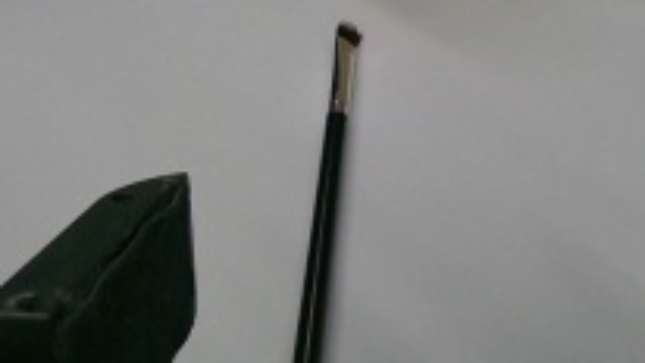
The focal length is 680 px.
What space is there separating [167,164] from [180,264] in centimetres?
14.4

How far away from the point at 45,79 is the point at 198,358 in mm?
148

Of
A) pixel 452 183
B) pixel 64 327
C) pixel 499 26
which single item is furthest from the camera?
pixel 499 26

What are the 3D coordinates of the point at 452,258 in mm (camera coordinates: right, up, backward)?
(37, -21, -189)

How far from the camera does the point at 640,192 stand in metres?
0.19

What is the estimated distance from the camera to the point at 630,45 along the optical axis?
0.24 m

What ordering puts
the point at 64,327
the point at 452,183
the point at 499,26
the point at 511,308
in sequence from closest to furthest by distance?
the point at 64,327, the point at 511,308, the point at 452,183, the point at 499,26

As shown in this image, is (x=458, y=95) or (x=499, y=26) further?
(x=499, y=26)

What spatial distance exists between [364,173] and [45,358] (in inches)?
6.08

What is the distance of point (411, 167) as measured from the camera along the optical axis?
21.3cm

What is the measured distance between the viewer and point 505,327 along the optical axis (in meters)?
0.17

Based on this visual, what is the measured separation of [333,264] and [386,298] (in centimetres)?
1.9

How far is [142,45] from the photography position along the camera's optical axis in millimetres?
281

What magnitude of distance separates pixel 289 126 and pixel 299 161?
0.057 ft

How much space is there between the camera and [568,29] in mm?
247

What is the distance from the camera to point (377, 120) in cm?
23.0

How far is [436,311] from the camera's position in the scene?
17.8cm

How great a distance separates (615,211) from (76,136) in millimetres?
183

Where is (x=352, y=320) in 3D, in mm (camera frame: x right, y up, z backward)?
(8, -37, -181)

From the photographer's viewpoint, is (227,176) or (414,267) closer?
(414,267)

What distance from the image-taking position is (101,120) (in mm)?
252

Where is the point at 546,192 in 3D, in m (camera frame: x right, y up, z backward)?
(0.067, -0.003, -0.198)

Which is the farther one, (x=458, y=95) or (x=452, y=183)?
(x=458, y=95)
